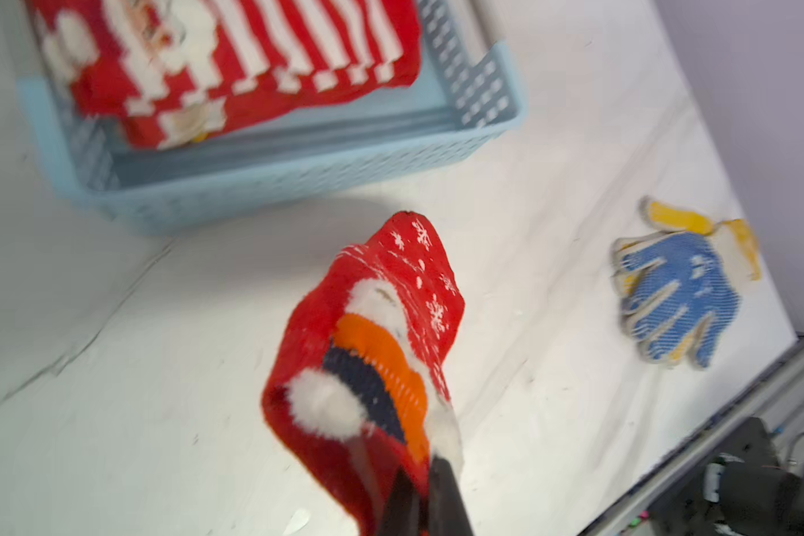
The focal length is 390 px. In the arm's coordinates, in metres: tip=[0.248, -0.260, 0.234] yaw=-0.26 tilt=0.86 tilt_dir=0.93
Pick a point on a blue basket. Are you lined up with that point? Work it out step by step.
Blue basket: pixel (409, 116)
Going straight down, the gripper lands at: (316, 425)
Offset right in the picture ~ 0.060 m
Offset up in the picture ~ 0.247 m
Picture right, in the arm's axes = (cos(yaw), sin(yaw)) = (cos(-0.26), sin(-0.26)) = (0.966, -0.257)
Picture up, in the arm's axes = (-sin(yaw), cos(yaw)) = (0.257, 0.966)
Move = offset right * picture right + offset up * picture up = 0.060 * (0.966, -0.257) + 0.247 * (0.257, 0.966) = (0.121, 0.223) m
New position = tip + move = (0.248, -0.260) + (0.121, 0.223) = (0.369, -0.037) m
Distance to move = sqrt(0.121**2 + 0.223**2) = 0.254 m
Lined up (within 0.02 m)? 0.254 >= 0.02, so no
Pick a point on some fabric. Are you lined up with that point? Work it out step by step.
Fabric: pixel (684, 269)
Going straight down, the gripper lands at: (316, 425)
Offset right in the picture ~ 0.383 m
Offset up in the picture ~ 0.142 m
Picture right, in the arm's axes = (cos(yaw), sin(yaw)) = (cos(-0.26), sin(-0.26)) = (0.966, -0.257)
Picture up, in the arm's axes = (-sin(yaw), cos(yaw)) = (0.257, 0.966)
Move = offset right * picture right + offset up * picture up = 0.383 * (0.966, -0.257) + 0.142 * (0.257, 0.966) = (0.406, 0.039) m
New position = tip + move = (0.248, -0.260) + (0.406, 0.039) = (0.654, -0.221) m
Distance to move = sqrt(0.406**2 + 0.039**2) = 0.408 m
Lined up (within 0.02 m)? 0.408 >= 0.02, so no
